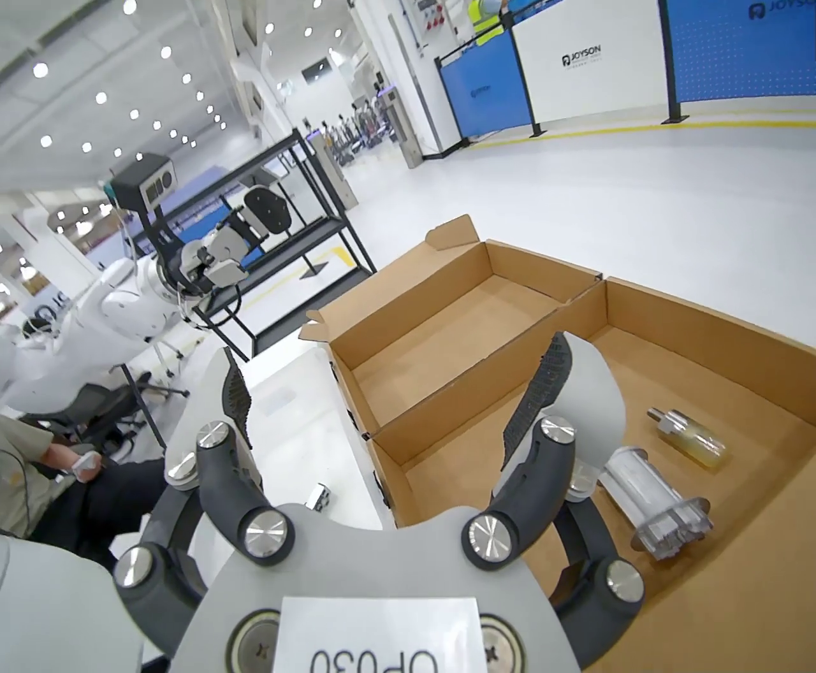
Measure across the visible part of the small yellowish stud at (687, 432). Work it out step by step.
Real size ≈ 2.7 cm
Opposite edges: (676, 449), (695, 420)
Size in the image = √((695 − 676)² + (449 − 420)²) = 35 px
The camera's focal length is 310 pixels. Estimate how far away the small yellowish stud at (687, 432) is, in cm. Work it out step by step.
Depth = focal length × real size / size in the image = 310 × 2.7 / 35 = 23.9 cm
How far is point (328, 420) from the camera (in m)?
0.459
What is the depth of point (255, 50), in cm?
460.3
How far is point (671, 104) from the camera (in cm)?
208.7
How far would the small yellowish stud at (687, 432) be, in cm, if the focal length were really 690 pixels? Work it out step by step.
Depth = focal length × real size / size in the image = 690 × 2.7 / 35 = 53.2 cm
